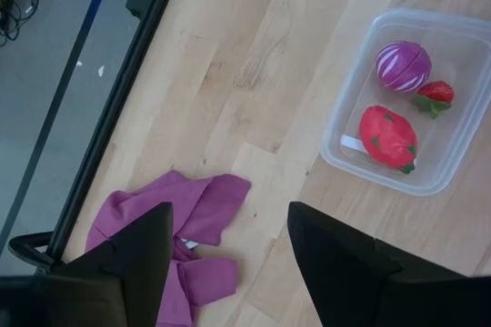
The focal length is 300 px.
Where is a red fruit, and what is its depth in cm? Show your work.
Position in the image: (387, 136)
Opposite edges: (377, 162), (400, 116)
Span in the image = sqrt((400 - 377)^2 + (162 - 116)^2) = 51 px
Actual span: about 5.1 cm
Depth = focal length * actual span / span in the image = 300 * 5.1 / 51 = 30.0 cm
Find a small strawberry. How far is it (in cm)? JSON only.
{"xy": [435, 93], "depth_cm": 29.9}
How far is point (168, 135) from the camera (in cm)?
44.1
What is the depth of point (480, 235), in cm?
29.8
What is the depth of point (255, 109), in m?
0.396
